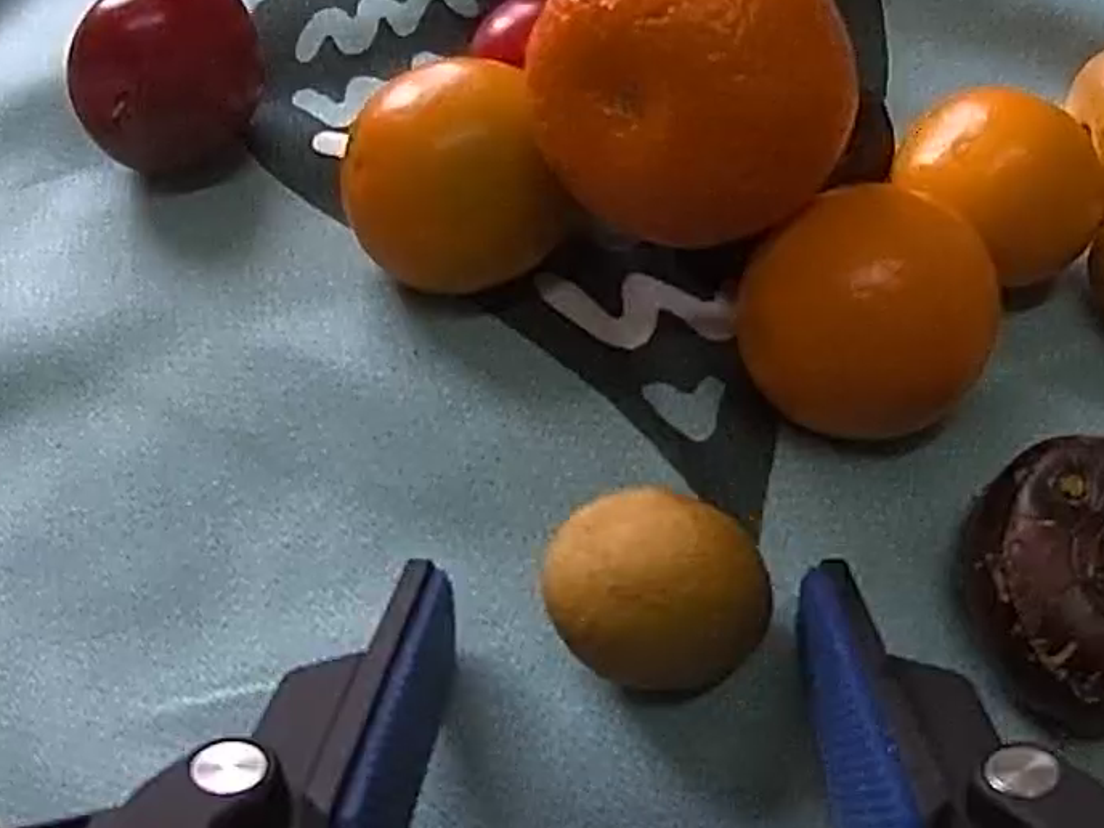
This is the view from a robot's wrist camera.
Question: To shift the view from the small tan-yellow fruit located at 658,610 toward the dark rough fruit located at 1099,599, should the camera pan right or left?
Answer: Right.

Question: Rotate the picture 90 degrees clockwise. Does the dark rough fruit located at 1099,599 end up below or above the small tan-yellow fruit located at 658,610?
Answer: Below.

